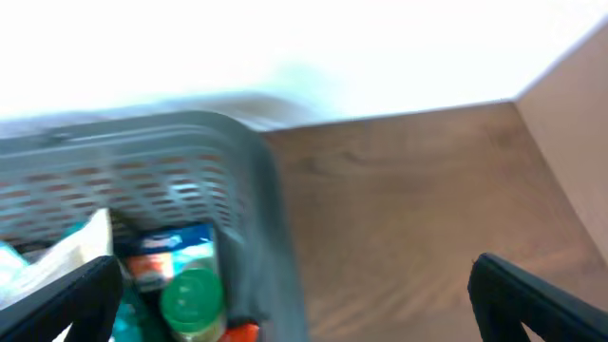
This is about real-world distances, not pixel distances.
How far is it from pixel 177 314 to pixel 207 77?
29.9 centimetres

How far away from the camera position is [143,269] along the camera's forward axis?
0.386 meters

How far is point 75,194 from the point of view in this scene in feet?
1.008

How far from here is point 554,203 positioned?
56.0 cm

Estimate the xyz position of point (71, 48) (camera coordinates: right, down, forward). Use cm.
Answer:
(-25.5, -13.4, 33.9)

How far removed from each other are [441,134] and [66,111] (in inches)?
24.80

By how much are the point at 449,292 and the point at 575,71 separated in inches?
17.11

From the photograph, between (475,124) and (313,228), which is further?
(475,124)

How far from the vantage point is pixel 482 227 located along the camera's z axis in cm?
53.2

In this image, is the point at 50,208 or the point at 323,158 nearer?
the point at 50,208

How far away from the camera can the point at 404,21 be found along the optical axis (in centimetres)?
39.7

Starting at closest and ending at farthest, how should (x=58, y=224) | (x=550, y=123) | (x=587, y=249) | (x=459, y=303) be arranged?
(x=58, y=224) < (x=459, y=303) < (x=587, y=249) < (x=550, y=123)

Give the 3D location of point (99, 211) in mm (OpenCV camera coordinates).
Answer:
(-228, 47, 346)

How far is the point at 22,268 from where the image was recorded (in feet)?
1.126

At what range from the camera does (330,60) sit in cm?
43.7

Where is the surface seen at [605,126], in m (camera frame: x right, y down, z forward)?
(0.490, -0.069, 0.493)

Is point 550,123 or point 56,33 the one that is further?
point 550,123

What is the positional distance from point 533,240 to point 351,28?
1.556 ft

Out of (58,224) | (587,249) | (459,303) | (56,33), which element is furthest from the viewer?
(587,249)

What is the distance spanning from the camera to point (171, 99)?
1.464 feet

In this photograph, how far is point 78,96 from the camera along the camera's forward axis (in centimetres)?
40.4

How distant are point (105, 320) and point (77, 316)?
16 mm

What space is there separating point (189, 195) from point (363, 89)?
33.0 centimetres
